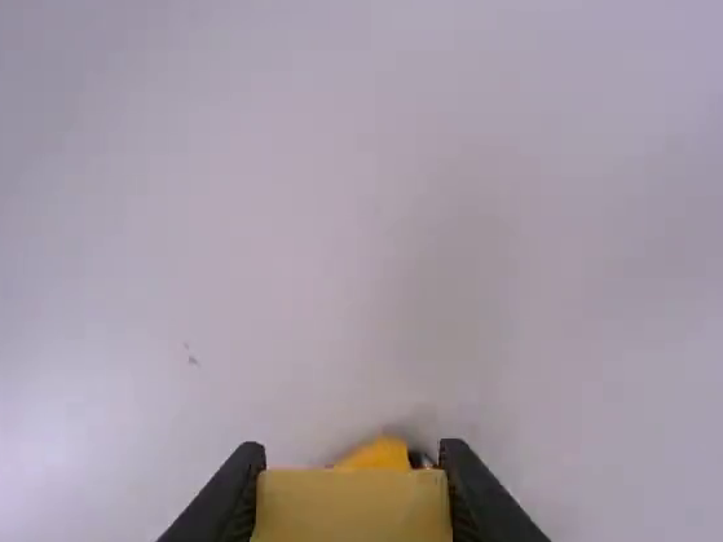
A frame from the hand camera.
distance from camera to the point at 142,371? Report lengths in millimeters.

around 209 mm

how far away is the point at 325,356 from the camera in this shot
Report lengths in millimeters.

around 197 mm

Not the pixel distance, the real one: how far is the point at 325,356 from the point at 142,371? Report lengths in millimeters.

around 79 mm

